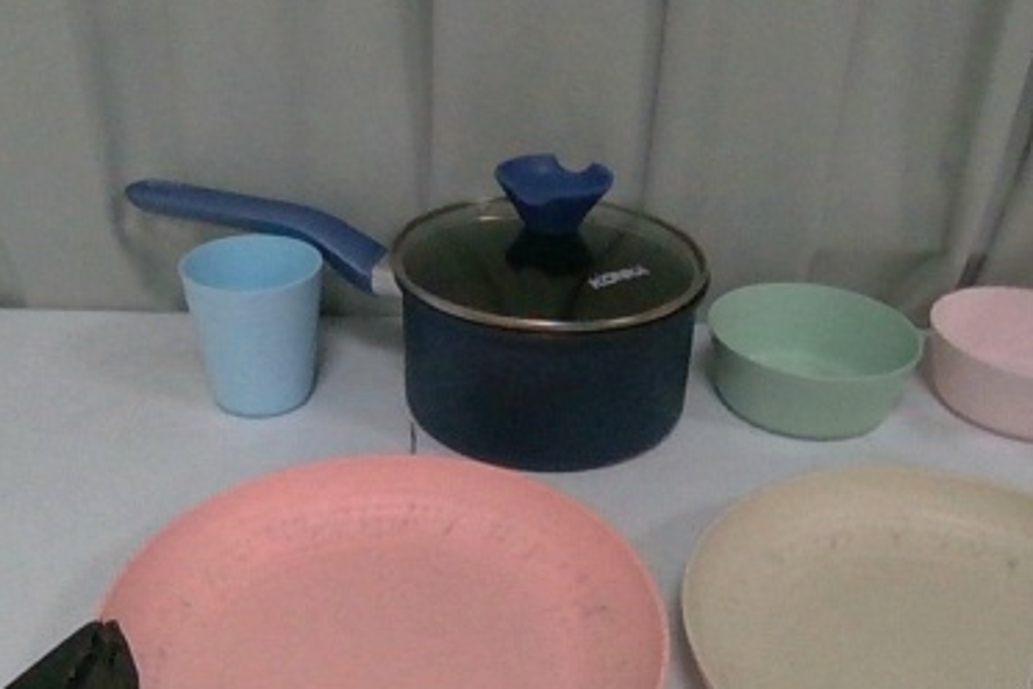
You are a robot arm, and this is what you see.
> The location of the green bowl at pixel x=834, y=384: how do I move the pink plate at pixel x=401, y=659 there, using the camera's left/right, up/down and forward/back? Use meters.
0.222m to the right, 0.115m up and 0.130m forward
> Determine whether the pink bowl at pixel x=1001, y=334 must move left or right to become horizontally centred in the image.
Left
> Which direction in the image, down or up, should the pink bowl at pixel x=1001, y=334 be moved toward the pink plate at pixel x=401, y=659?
Down
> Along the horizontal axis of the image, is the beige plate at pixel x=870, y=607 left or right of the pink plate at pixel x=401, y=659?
Right
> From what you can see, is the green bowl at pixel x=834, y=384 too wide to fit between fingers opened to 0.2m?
No
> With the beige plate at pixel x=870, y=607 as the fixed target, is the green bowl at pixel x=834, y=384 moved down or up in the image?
Down
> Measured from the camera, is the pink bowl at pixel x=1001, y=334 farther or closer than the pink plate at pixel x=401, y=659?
Farther
